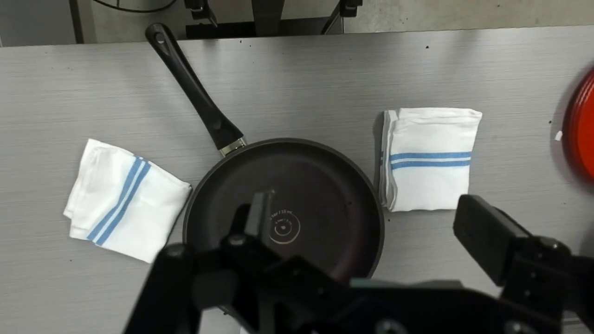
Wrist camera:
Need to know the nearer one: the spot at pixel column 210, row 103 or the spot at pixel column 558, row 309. The spot at pixel column 558, row 309
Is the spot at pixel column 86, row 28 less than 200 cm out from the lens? Yes
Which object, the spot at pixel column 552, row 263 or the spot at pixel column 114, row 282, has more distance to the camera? The spot at pixel column 114, row 282
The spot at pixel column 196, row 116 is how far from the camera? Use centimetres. 53.5 cm
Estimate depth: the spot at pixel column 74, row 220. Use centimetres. 52.7 cm
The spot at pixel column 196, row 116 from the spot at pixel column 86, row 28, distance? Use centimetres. 106.6 cm
